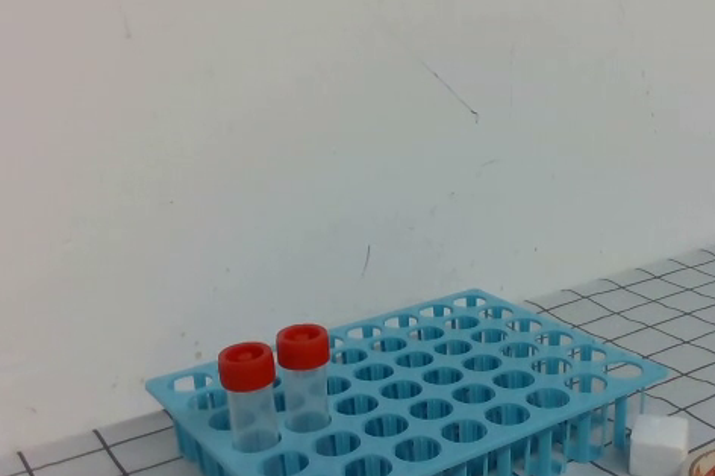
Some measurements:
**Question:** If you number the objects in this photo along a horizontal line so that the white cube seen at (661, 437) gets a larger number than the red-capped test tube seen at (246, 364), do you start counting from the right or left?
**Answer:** Left

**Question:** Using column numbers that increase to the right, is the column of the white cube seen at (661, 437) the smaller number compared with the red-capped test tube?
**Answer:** No

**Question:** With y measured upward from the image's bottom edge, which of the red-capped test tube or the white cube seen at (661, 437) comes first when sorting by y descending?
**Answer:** The red-capped test tube

